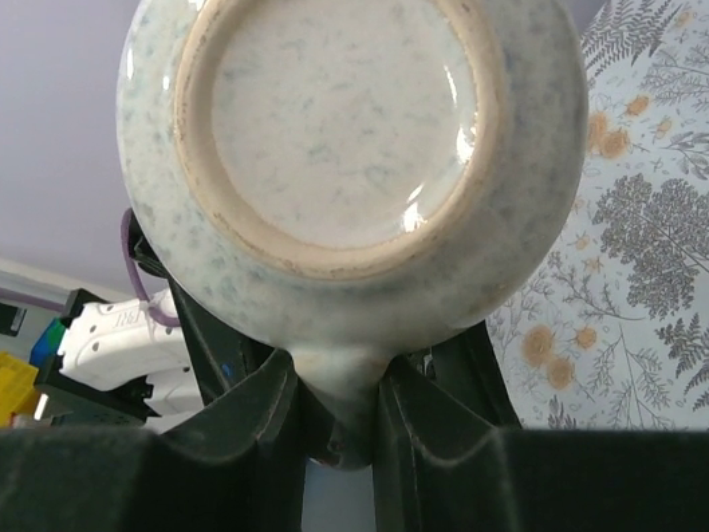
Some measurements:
1. How far away from the viewer does pixel (189, 251) sit? (Unit: inches) A rough figure will do.
about 4 inches
2. What distance is pixel (570, 284) from the camera at? (Unit: inches) A rough figure will do.
about 19 inches
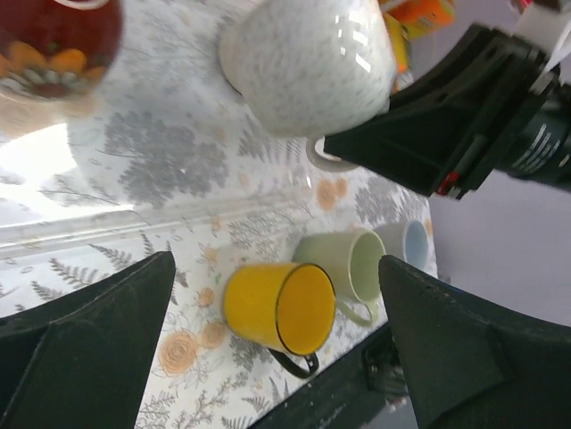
3. How far away from the viewer does pixel (191, 239) sit? (Unit: inches) A rough figure will do.
about 14 inches
4. What distance is pixel (84, 390) from the camera at? (Unit: inches) A rough figure will do.
about 3 inches
